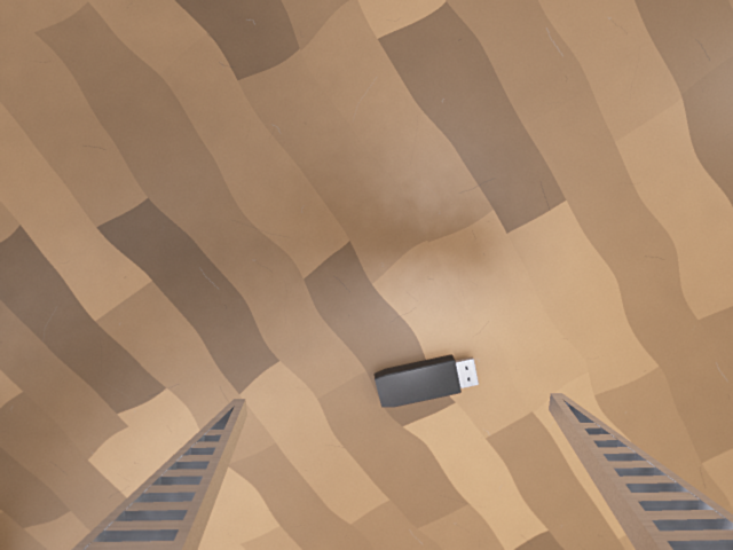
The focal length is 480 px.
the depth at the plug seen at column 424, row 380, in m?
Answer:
It's 0.231 m away.
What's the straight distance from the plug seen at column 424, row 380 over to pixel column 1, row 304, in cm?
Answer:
Looks like 20.4 cm.
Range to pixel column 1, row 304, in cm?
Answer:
22.5 cm.
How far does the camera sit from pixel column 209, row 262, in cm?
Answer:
Somewhere near 22.1 cm.
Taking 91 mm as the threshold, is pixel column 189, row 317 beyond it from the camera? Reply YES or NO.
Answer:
YES
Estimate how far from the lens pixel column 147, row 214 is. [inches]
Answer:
Looks like 8.4 in.
